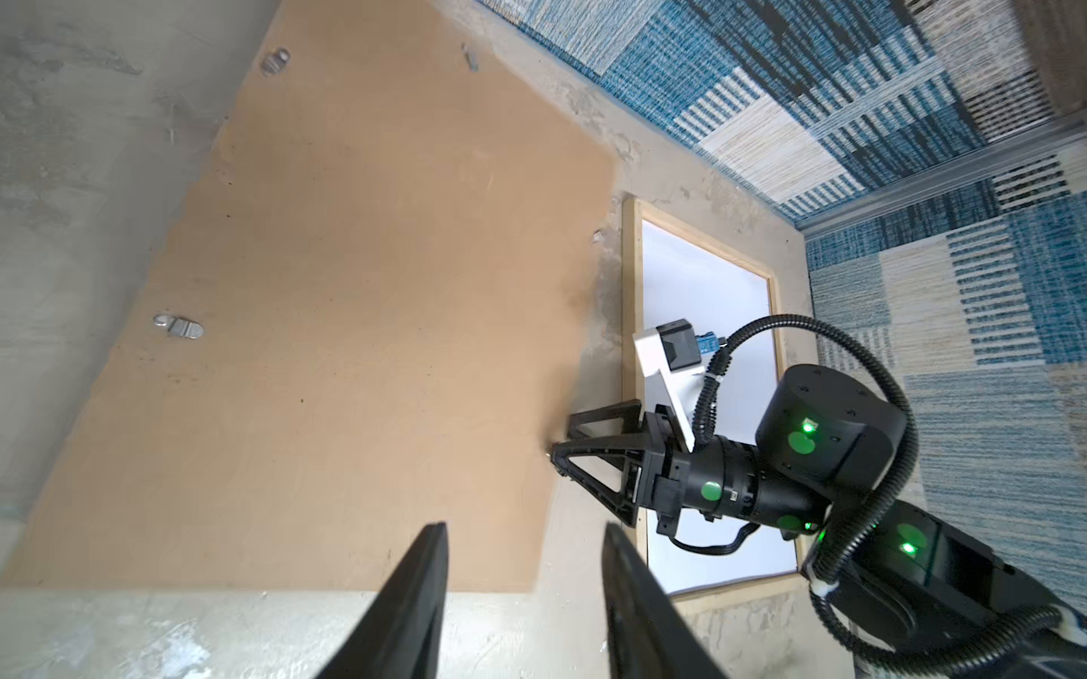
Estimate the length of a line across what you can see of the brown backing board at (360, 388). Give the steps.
Actual span ≈ 49.2 cm
Edges: (262, 588), (515, 77)
Span in the image = √((515 - 262)² + (588 - 77)²) = 570 px
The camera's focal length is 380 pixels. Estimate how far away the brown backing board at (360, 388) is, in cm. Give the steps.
Depth = focal length × actual span / span in the image = 380 × 49.2 / 570 = 32.8 cm
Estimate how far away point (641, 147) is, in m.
0.541
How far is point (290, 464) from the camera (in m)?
0.260
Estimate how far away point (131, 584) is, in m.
0.212
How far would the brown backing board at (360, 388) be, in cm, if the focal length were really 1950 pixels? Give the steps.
Depth = focal length × actual span / span in the image = 1950 × 49.2 / 570 = 168.3 cm
